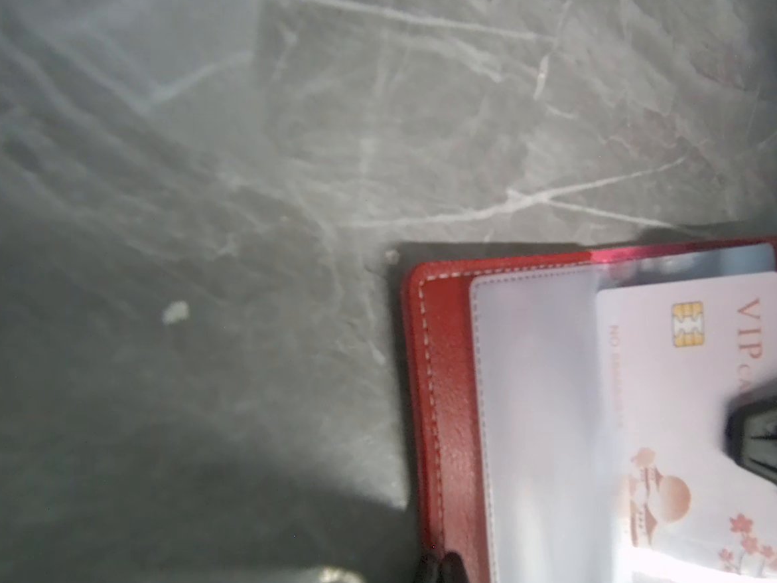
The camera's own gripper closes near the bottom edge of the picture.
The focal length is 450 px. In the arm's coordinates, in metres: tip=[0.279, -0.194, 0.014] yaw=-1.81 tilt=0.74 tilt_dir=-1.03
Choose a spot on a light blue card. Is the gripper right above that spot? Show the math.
Light blue card: pixel (722, 261)
Where the gripper would land: (446, 565)
Error right in the picture ≈ 0.084 m
Error up in the picture ≈ 0.067 m
Picture right, in the arm's axes = (cos(yaw), sin(yaw)) = (cos(-1.81), sin(-1.81)) = (-0.237, -0.972)
Picture up, in the arm's axes = (-sin(yaw), cos(yaw)) = (0.972, -0.237)
Move = error right × picture right + error up × picture up = 0.084 × (-0.237, -0.972) + 0.067 × (0.972, -0.237) = (0.045, -0.098) m
Goal = tip + move = (0.279, -0.194) + (0.045, -0.098) = (0.324, -0.292) m
Length of the move = √(0.045² + (-0.098)²) = 0.108 m
Lined up (within 0.02 m)? 0.108 ≥ 0.02, so no
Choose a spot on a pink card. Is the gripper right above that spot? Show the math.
Pink card: pixel (681, 439)
Where the gripper would land: (446, 565)
Error right in the picture ≈ 0.067 m
Error up in the picture ≈ 0.020 m
Picture right, in the arm's axes = (cos(yaw), sin(yaw)) = (cos(-1.81), sin(-1.81)) = (-0.237, -0.972)
Picture up, in the arm's axes = (-sin(yaw), cos(yaw)) = (0.972, -0.237)
Move = error right × picture right + error up × picture up = 0.067 × (-0.237, -0.972) + 0.020 × (0.972, -0.237) = (0.004, -0.070) m
Goal = tip + move = (0.279, -0.194) + (0.004, -0.070) = (0.283, -0.264) m
Length of the move = √(0.004² + (-0.070)²) = 0.070 m
Lined up (within 0.02 m)? 0.070 ≥ 0.02, so no
